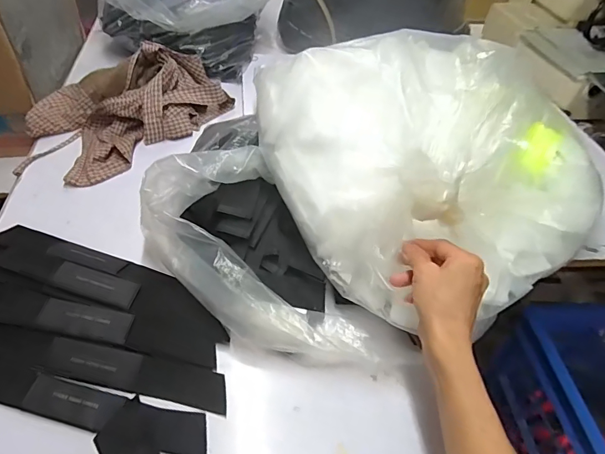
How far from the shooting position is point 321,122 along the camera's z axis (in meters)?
0.484

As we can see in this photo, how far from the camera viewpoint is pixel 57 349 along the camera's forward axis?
45.6 centimetres

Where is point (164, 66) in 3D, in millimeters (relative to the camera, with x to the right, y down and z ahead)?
(-254, -295, 734)

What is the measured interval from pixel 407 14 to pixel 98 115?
64.1 centimetres

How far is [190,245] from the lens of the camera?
1.672 feet

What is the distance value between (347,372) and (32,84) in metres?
0.725

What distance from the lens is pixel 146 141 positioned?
736 millimetres

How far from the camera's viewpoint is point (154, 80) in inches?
28.76

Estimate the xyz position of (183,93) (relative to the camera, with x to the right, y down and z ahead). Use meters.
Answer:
(-0.228, -0.255, 0.769)

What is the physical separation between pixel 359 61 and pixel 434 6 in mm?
495

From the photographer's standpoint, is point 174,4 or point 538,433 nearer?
point 174,4

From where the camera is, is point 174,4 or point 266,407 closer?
point 266,407

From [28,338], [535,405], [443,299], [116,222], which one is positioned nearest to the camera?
[443,299]

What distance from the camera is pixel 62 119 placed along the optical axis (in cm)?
73.1

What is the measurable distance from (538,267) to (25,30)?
86.9 cm

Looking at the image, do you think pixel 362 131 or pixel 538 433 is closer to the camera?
pixel 362 131

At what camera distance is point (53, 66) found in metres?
0.804

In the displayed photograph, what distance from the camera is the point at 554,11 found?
1.012 meters

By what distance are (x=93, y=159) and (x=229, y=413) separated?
0.469 m

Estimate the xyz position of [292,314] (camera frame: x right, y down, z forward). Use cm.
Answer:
(-1.4, 9.5, 48.5)

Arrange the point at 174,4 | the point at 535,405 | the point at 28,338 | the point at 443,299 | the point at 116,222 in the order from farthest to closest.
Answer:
the point at 535,405
the point at 174,4
the point at 116,222
the point at 28,338
the point at 443,299

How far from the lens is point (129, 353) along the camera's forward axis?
0.467 m

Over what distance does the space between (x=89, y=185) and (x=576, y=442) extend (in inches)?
35.50
